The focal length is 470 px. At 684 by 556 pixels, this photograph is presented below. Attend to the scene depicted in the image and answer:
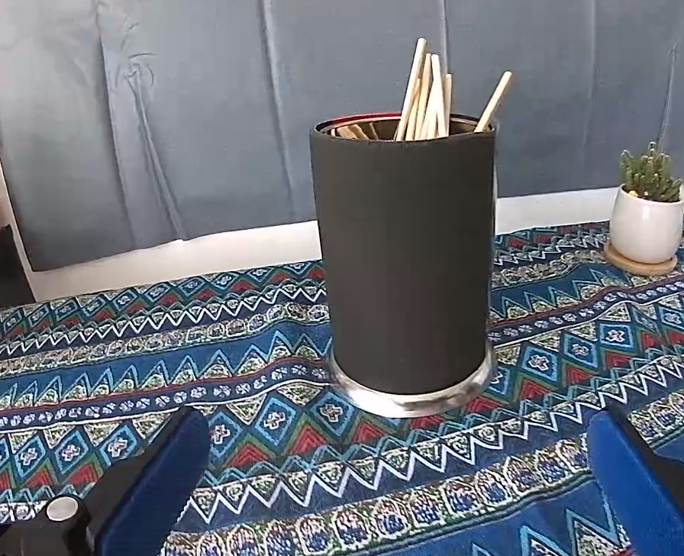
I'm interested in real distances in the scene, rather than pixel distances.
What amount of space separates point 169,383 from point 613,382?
31.3 centimetres

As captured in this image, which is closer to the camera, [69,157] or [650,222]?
[650,222]

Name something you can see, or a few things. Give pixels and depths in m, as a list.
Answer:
- tall black cylindrical holder (408, 255): 0.241 m
- grey cloth (360, 11): 0.467 m
- white pot (648, 224): 0.379 m

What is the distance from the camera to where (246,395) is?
1.010ft

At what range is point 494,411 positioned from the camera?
0.882 ft

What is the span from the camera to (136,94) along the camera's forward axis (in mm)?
482

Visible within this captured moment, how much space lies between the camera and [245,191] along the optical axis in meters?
0.552

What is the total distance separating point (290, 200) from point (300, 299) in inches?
7.54

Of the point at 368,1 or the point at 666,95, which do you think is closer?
the point at 368,1

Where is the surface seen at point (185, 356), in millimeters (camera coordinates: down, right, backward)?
(61, -124, -354)

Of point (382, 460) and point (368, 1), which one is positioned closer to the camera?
point (382, 460)

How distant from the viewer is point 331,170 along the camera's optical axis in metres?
0.235

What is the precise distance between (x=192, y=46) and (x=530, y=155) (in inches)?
17.36

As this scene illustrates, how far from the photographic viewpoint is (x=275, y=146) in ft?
1.739

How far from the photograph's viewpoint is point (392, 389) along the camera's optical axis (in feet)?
0.915

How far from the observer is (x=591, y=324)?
1.099 ft

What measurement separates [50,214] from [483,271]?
54.5 centimetres

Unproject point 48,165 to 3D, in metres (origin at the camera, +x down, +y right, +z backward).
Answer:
(-0.141, -0.379, -0.503)
